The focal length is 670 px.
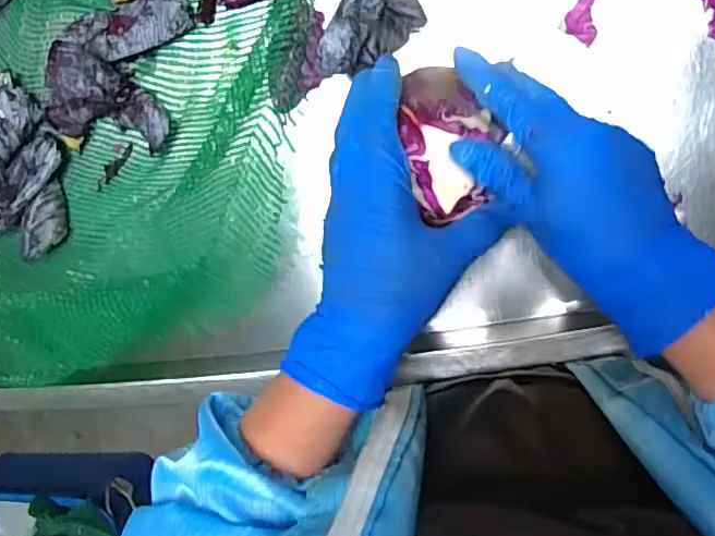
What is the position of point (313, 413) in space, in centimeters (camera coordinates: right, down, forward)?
(-2.5, 7.6, 34.9)

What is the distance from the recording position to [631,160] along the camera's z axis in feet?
1.036

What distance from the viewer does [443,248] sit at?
35.0cm

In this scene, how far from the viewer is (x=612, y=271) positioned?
0.303 m

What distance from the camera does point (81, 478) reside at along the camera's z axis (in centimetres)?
159.9

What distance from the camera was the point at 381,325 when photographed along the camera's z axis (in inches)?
13.67

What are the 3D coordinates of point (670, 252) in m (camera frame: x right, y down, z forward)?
(0.150, -0.006, 0.297)

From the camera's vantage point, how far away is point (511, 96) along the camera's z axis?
0.336 meters

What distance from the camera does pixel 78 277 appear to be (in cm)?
50.9

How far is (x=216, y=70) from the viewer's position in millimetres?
476

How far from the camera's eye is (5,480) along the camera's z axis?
1500mm

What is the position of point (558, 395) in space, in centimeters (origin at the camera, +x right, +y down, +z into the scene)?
(11.7, 7.7, 38.1)
